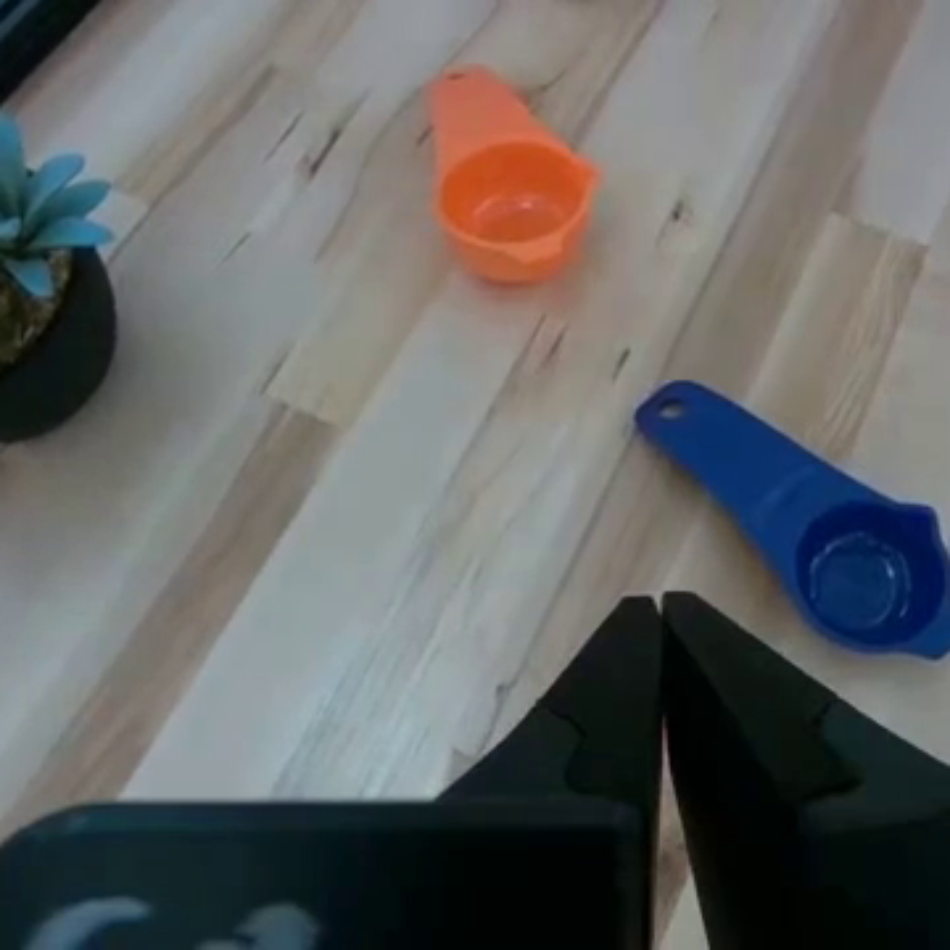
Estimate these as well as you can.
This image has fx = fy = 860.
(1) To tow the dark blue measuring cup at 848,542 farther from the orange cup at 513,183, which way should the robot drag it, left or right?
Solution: right
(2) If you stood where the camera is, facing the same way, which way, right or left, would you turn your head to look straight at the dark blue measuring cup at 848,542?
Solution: right
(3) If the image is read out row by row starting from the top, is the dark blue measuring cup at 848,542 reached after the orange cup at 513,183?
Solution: yes
